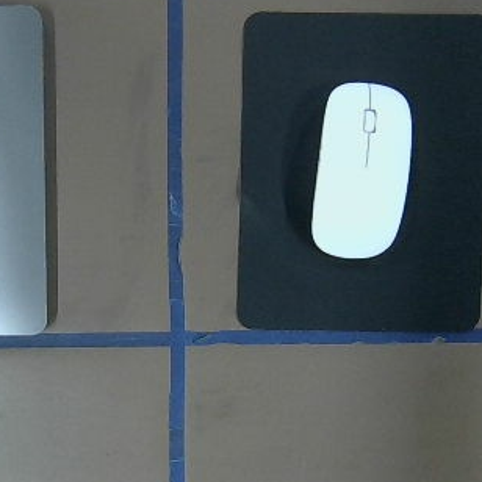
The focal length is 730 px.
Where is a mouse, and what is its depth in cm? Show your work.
Location: (362, 168)
Opposite edges: (352, 258), (374, 86)
Size in pixels = sqrt((374 - 352)^2 + (258 - 86)^2) = 173 px
True size ≈ 11.1 cm
Distance = focal length * true size / size in pixels = 730 * 11.1 / 173 = 46.8 cm
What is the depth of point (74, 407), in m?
0.504
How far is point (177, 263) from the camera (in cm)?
49.6
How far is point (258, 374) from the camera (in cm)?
50.2
